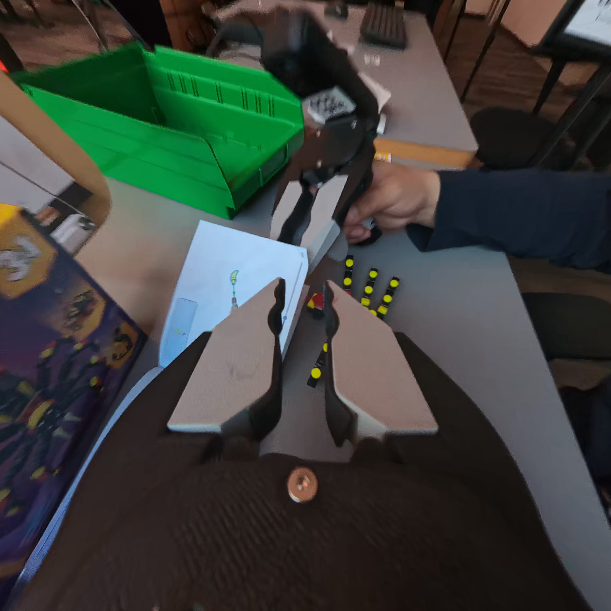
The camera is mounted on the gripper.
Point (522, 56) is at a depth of 146.4in.
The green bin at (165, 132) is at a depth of 10.2in.
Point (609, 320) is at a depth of 13.6in.
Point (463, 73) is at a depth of 120.9in.
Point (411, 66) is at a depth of 26.8in.
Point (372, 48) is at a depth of 29.7in.
